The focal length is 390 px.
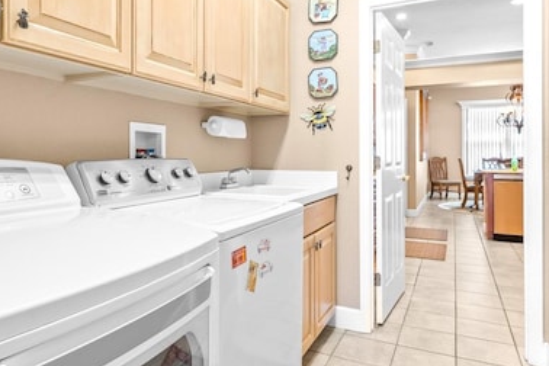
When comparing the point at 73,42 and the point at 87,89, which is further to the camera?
the point at 87,89

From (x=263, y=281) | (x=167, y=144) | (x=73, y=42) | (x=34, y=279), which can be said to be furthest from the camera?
(x=167, y=144)

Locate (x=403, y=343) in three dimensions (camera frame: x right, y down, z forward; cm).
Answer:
(75, 93, 241)

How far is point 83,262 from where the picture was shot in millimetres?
726

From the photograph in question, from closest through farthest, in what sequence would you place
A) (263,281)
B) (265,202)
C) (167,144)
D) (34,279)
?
(34,279) → (263,281) → (265,202) → (167,144)

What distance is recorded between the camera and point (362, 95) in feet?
8.03

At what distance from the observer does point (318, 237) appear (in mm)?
2245

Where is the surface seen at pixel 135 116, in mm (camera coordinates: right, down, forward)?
(-652, -315, 1804)

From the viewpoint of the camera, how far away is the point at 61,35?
1097 mm

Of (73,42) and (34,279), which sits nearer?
(34,279)

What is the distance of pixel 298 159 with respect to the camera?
8.71ft

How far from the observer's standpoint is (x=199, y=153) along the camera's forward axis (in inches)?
89.1

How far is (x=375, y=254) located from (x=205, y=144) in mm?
1283

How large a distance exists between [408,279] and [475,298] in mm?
573

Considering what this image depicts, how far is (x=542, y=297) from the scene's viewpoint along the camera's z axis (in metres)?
2.18

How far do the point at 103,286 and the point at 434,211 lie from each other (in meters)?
7.89

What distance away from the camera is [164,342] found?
0.84 metres

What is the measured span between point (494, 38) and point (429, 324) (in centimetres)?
461

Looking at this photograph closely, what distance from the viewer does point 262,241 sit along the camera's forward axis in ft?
4.30

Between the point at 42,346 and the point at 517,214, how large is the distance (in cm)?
563

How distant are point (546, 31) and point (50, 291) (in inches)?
97.3

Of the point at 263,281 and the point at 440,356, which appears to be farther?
the point at 440,356

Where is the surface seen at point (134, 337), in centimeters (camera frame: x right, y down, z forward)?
(-26, 28, 75)
